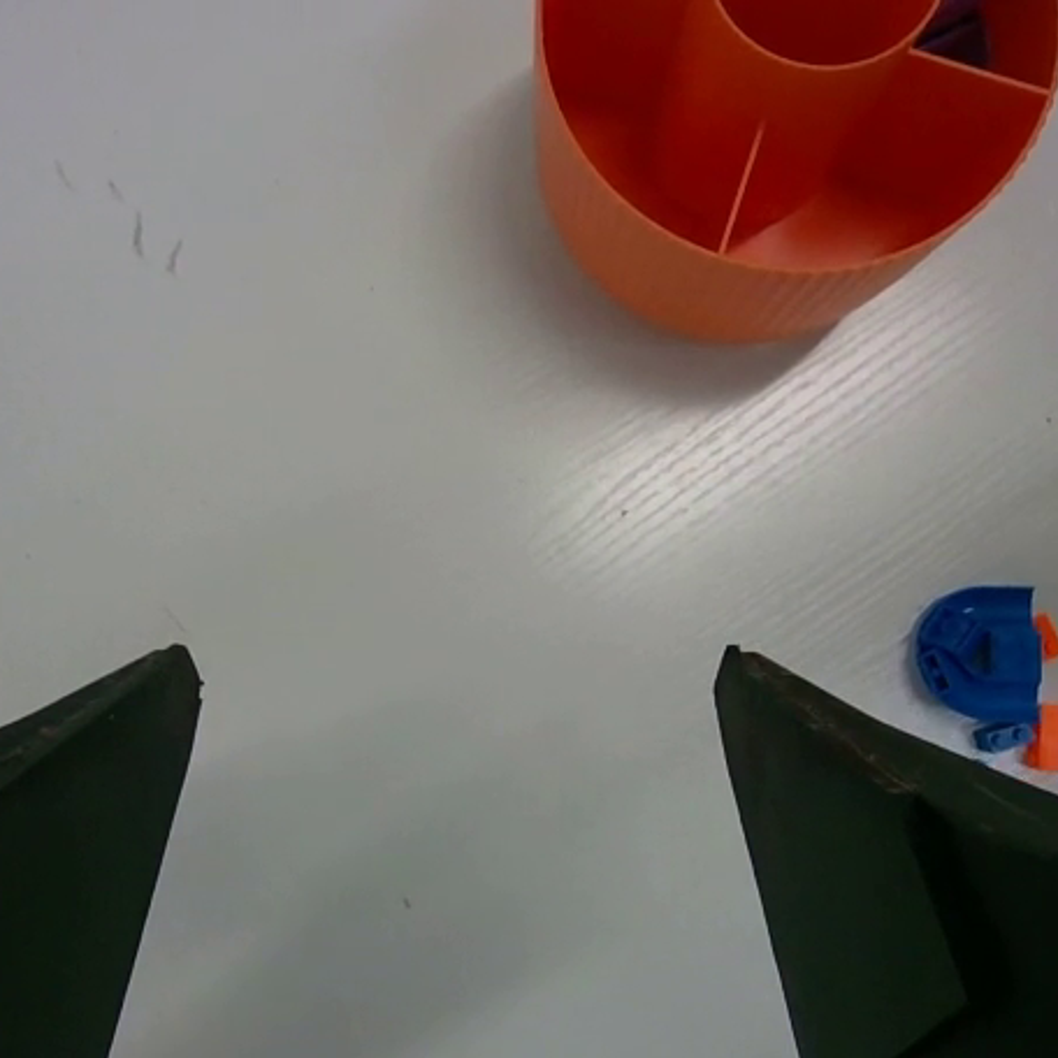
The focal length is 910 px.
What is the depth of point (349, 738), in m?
0.336
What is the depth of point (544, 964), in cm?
32.8
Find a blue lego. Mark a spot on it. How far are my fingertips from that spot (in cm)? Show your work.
Where the fingertips would meet: at (452, 671), depth ≈ 14.9 cm
Blue lego: at (973, 650), depth ≈ 31.9 cm
Ahead = object depth − fingertip depth = 31.9 − 14.9 = 17.0 cm
Right of the fingertips ≈ 17.6 cm
Down from the fingertips ≈ 1.4 cm
Total distance = √(ahead² + right² + down²) = √(17.0² + 17.6² + 1.4²) = 24.5 cm
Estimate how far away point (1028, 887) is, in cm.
6.4
